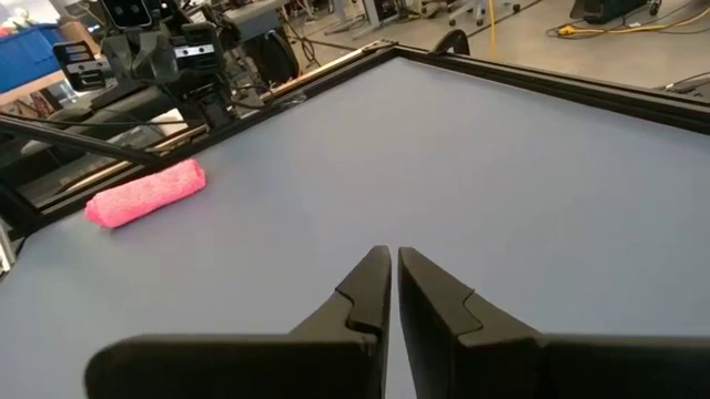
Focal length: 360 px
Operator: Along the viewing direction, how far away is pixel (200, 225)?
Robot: About 43.8 centimeters.
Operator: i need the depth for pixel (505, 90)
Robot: About 46.9 centimeters.
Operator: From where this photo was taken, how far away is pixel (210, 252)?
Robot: About 38.3 centimeters.
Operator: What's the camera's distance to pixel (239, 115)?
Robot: About 67.6 centimeters.
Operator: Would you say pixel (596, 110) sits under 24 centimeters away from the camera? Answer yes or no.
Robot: No.
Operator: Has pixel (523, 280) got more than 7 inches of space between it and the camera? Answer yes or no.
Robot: Yes.
